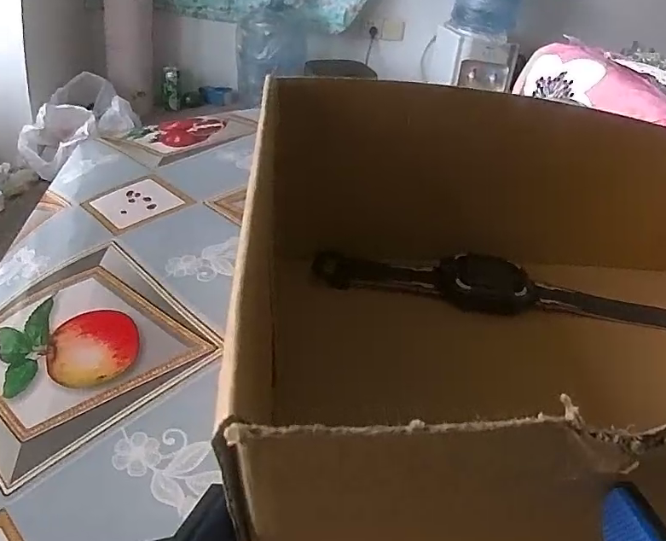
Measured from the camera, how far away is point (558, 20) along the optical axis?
192.0cm

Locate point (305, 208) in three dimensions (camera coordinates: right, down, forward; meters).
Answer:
(-0.016, -0.035, 0.296)

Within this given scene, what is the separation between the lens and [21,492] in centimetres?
17.9

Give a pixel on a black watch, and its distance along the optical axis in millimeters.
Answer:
[488, 285], 279 millimeters

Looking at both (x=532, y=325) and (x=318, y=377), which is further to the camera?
(x=532, y=325)

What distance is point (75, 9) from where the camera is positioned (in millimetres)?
1602

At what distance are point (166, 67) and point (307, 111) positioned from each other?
1.946m

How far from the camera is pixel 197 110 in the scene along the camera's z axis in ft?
6.283

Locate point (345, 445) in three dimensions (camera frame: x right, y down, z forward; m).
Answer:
(0.002, 0.029, 0.083)

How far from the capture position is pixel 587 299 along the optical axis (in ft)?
0.958

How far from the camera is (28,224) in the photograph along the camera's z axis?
353 mm

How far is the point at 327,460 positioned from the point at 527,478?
0.041 m

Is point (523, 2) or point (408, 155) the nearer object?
point (408, 155)

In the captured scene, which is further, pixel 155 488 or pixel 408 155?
pixel 408 155

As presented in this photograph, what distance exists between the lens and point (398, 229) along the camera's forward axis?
30.5 centimetres

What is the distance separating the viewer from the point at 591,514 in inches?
4.15

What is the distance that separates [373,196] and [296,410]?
13.0 cm

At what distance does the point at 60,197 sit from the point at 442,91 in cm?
30.0

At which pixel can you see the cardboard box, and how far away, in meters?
[505, 520], 0.102 meters
